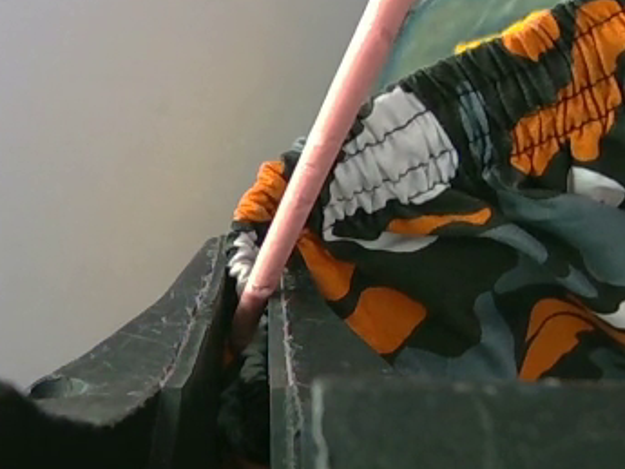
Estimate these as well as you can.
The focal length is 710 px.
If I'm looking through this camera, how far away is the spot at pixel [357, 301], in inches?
5.6 in
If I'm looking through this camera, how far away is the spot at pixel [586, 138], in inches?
5.2 in
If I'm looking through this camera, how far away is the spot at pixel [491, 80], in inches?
5.0 in
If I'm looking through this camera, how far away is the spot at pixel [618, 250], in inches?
6.1 in
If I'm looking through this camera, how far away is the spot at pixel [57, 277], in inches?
25.2 in
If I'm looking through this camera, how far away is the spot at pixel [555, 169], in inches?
5.2 in
